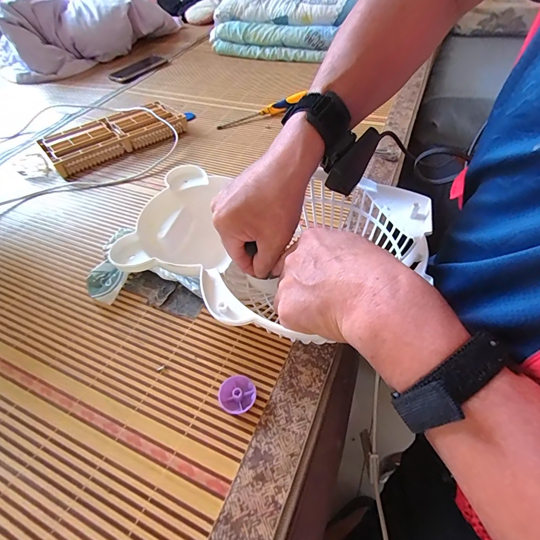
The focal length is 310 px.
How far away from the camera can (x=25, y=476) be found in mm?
274

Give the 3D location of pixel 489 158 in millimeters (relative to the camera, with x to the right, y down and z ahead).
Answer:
(158, -80, 226)

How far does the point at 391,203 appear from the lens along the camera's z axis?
1.200 ft

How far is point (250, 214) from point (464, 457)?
0.774 feet

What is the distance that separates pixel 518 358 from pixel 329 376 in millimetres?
161

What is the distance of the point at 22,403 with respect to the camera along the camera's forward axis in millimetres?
320

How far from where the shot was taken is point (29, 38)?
0.89 metres

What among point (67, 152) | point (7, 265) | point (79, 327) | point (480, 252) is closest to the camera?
point (480, 252)

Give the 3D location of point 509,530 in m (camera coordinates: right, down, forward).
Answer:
(0.116, 0.126, 0.152)

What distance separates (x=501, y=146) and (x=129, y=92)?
888 mm

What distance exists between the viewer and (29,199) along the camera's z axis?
533 millimetres

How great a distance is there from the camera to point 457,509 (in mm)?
292

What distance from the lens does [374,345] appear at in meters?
0.20

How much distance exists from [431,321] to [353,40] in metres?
0.27

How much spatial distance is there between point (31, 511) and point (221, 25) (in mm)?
1125

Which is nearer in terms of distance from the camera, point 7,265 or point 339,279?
point 339,279

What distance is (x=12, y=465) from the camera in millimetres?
278

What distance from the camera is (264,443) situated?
11.05 inches

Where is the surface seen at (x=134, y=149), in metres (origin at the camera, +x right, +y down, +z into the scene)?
(-0.267, -0.238, 0.621)

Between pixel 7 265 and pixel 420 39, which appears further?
pixel 7 265

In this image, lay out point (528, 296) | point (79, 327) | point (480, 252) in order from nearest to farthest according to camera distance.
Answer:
1. point (528, 296)
2. point (480, 252)
3. point (79, 327)

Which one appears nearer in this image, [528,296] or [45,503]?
[528,296]

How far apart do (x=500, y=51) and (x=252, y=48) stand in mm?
656
